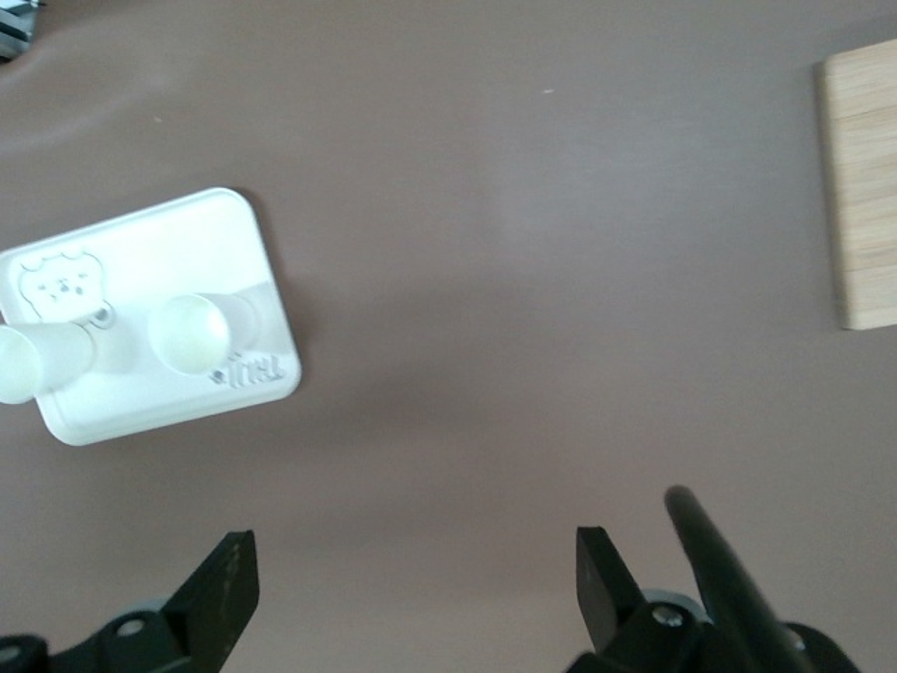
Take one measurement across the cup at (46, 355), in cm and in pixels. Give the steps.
Real size ≈ 7.0 cm
Opposite edges: (46, 323), (46, 391)
Size in pixels = 391 - 323 = 68 px
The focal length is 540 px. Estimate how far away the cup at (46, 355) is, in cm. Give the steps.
Depth = focal length × real size / size in pixels = 540 × 7.0 / 68 = 55.6 cm
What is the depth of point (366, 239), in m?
0.535
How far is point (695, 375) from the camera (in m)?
0.523
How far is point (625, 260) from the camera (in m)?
0.511
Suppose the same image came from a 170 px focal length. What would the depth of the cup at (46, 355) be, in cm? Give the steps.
Depth = focal length × real size / size in pixels = 170 × 7.0 / 68 = 17.5 cm
